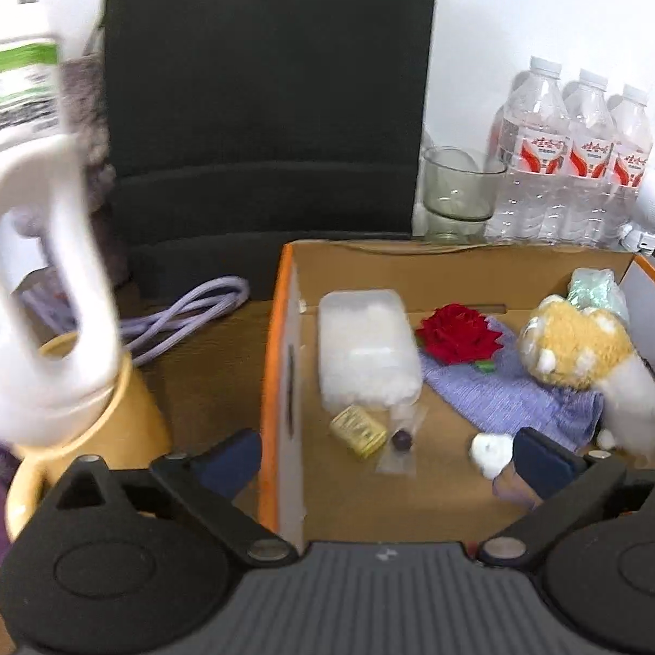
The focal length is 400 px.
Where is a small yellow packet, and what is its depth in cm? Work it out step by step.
Location: (357, 429)
Edges: (338, 413), (380, 448)
Size in the image = √((380 − 338)² + (448 − 413)²) = 55 px
Real size ≈ 3.5 cm
Distance from the camera = focal length × real size ÷ size in the image = 400 × 3.5 ÷ 55 = 25.5 cm
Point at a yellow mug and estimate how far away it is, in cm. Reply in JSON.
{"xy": [105, 436], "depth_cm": 16.1}
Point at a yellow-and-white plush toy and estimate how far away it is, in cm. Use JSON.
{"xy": [578, 344], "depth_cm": 24.4}
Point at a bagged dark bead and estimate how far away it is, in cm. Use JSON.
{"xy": [402, 440], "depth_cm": 24.5}
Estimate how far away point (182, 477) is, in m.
0.080
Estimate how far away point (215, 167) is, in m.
0.271
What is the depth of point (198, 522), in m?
0.065
